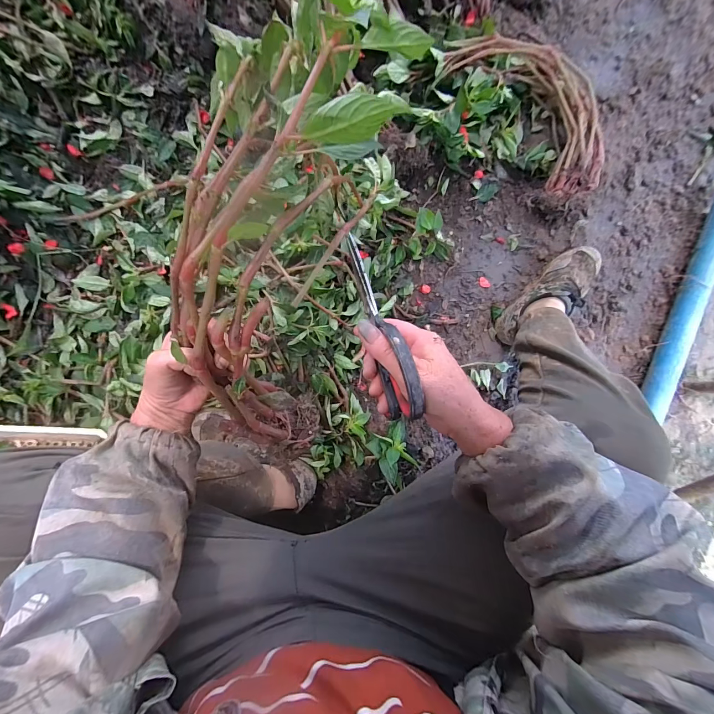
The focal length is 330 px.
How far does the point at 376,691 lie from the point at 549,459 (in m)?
0.21

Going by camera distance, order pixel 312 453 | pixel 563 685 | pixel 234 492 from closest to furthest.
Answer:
pixel 563 685 < pixel 234 492 < pixel 312 453

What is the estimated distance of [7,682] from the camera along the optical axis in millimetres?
197

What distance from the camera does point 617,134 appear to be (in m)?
0.71

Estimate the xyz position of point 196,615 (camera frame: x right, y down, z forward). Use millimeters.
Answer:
(-157, 251, 322)

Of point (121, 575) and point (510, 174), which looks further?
point (510, 174)

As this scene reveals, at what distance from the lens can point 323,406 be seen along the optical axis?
23.76 inches

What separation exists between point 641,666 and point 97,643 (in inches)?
13.60

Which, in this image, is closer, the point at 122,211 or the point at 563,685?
the point at 563,685

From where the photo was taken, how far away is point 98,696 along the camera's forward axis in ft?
0.66

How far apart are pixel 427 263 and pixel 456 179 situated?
0.17m

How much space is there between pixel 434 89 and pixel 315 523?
82.6 cm

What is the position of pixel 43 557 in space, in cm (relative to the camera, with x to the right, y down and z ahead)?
(-26.2, 16.7, 27.6)

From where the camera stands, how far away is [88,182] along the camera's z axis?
2.049 feet

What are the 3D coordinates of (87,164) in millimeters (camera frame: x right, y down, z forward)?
(-508, -364, 624)

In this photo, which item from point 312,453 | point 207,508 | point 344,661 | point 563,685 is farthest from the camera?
point 312,453

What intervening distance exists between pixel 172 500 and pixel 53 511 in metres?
0.10

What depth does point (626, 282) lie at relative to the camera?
0.73 m

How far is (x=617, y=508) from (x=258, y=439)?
0.33 meters

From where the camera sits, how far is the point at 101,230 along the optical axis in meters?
0.61

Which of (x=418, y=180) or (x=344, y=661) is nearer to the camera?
(x=344, y=661)

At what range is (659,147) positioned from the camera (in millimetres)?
791

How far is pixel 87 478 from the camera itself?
30.1 centimetres
